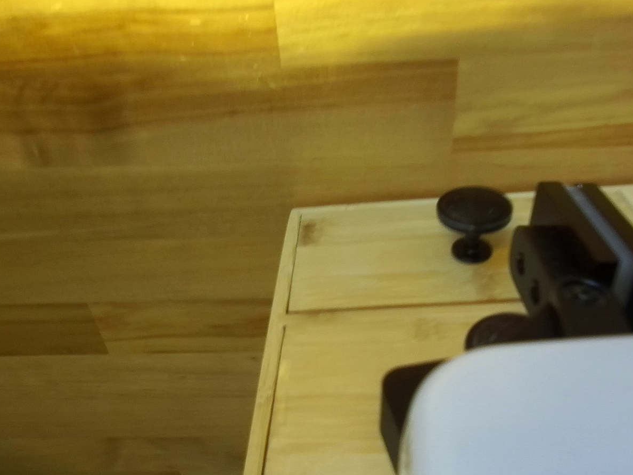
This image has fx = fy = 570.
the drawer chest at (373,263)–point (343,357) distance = 5.3 cm.
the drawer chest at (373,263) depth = 24.0 cm.
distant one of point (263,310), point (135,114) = Point (263,310).
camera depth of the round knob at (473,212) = 22.3 cm.
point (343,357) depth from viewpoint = 20.0 cm.
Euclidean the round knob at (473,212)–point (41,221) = 22.5 cm.
